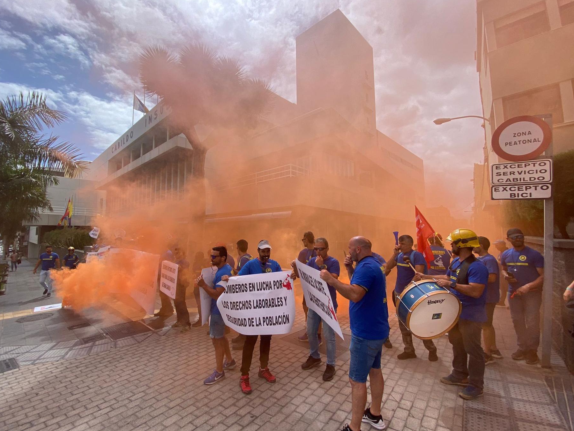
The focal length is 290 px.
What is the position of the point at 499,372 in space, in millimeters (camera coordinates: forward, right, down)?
(3259, 2316, 1706)

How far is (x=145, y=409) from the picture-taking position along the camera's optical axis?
2.62 meters

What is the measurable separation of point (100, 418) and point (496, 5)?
50.4ft

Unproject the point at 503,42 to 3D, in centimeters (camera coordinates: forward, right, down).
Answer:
(1052, 774, -621)

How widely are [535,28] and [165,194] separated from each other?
19.4 meters

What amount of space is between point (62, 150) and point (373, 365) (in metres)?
11.4

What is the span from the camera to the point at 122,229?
10871 mm

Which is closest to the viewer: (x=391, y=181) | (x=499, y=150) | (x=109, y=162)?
(x=499, y=150)

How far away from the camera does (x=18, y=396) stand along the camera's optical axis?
2.91 metres

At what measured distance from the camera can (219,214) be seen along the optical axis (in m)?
14.1

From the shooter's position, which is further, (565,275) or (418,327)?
(565,275)

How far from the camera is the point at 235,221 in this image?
13385mm

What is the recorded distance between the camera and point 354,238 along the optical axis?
7.98 ft

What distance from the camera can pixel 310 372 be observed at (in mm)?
3294

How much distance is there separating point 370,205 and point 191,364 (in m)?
15.6

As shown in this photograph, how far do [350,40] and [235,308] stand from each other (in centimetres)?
2272

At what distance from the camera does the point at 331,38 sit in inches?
709

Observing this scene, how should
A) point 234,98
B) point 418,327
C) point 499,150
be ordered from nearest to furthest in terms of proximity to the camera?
point 418,327, point 499,150, point 234,98

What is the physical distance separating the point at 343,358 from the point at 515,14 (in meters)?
13.1

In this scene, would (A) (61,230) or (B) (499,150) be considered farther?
(A) (61,230)

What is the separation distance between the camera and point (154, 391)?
2921mm

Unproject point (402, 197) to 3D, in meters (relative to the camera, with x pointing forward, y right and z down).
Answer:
(25.16, 9.89, -1.56)

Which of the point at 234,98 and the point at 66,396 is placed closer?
the point at 66,396
